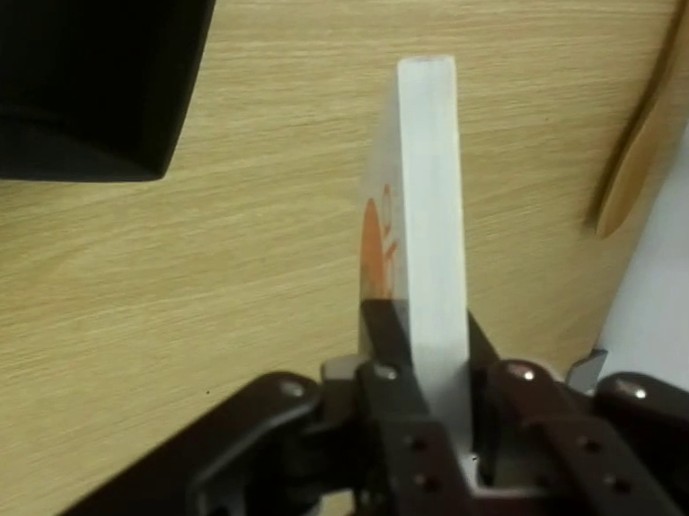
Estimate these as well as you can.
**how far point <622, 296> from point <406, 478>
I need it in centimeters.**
71.6 centimeters.

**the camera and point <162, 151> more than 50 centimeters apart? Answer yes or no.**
No.

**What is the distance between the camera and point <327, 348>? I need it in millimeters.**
497 millimeters.

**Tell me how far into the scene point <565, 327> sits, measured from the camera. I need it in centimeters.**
70.3 centimeters.

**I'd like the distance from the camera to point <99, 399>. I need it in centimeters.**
39.8 centimeters.

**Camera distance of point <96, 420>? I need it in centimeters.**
40.5 centimeters.

